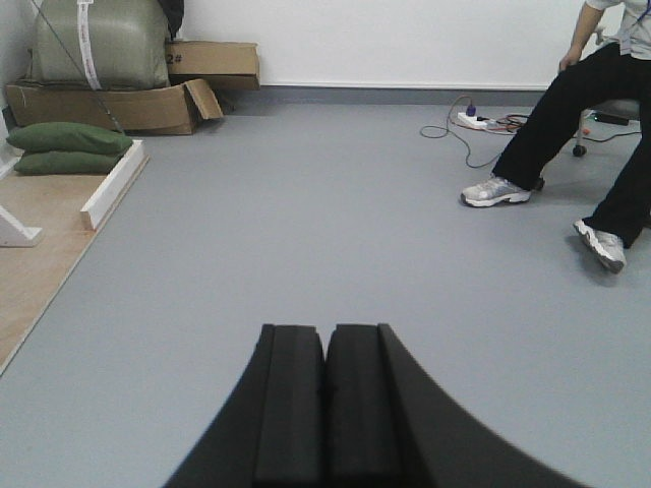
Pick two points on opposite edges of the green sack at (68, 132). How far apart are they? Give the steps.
Real size: about 12.2 cm
Edges: (68, 151), (69, 122)
Size in the image = sqrt((69 - 68)^2 + (151 - 122)^2) = 29 px
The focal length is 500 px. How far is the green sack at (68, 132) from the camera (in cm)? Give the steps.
Depth = focal length * real size / size in the image = 500 * 12.2 / 29 = 210.3 cm
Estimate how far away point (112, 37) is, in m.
2.40
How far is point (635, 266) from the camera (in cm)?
174.9
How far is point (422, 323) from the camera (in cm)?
147.1
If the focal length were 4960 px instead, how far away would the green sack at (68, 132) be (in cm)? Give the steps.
Depth = focal length * real size / size in the image = 4960 * 12.2 / 29 = 2086.6 cm
